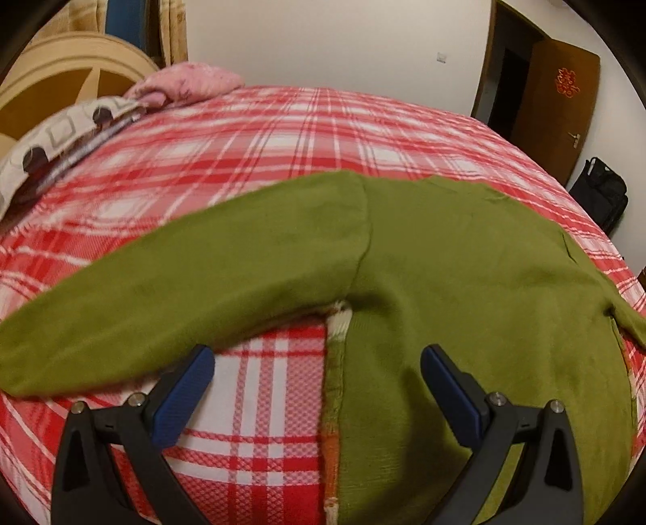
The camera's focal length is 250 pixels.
Q1. Not the pixel distance, the real one: how far is the red-and-white plaid blanket at pixel (283, 133) from the spot at pixel (237, 224)? Answer in meters. Answer 'n/a' if you can't see it.
A1. Somewhere around 0.26 m.

Q2. How far off is the spot at pixel (169, 386) from whoever took this picture? Answer in meters.
A2. 0.07 m.

Q3. Locate the green sweater and estimate the distance from the camera (meters). Answer 'n/a' if you can't see it.
A3. (464, 263), 0.17 m

